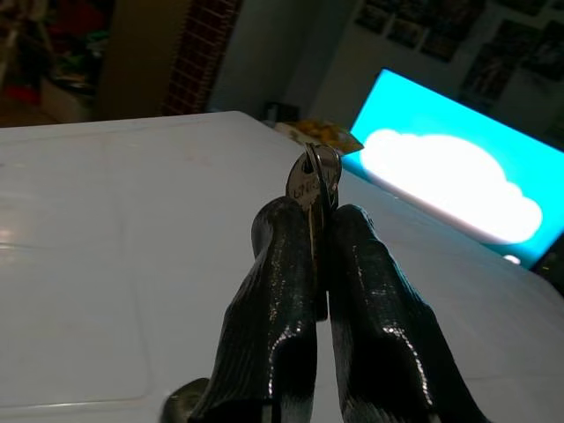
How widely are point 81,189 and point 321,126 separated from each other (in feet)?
3.755

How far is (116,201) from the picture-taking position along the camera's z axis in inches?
12.47

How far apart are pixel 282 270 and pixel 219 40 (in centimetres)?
122.0

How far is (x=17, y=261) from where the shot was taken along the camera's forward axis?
218 millimetres

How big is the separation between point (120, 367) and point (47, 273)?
0.264ft

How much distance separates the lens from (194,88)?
3.934 feet

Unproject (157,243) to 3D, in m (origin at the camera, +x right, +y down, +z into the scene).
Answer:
(-0.100, 0.028, 0.289)

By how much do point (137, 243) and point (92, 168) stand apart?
118 mm

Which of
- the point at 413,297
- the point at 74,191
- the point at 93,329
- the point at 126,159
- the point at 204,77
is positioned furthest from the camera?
the point at 204,77

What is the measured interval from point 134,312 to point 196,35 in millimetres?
1137

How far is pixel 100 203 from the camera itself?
11.94 inches

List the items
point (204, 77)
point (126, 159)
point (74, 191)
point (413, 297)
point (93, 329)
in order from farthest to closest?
point (204, 77), point (126, 159), point (74, 191), point (93, 329), point (413, 297)

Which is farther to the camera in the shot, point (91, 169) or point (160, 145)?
point (160, 145)

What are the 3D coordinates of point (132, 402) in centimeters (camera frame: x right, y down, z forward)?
(-7.2, 9.5, 17.4)

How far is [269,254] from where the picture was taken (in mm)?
72

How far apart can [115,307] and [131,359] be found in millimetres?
39

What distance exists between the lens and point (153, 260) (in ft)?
0.884

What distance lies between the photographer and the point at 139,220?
306 millimetres

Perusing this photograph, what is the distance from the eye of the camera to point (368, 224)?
0.085 metres

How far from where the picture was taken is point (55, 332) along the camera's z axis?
0.618 feet

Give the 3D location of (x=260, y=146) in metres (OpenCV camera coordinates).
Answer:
(-0.040, -0.122, 0.703)

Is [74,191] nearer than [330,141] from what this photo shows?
Yes

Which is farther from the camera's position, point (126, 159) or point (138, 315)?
point (126, 159)
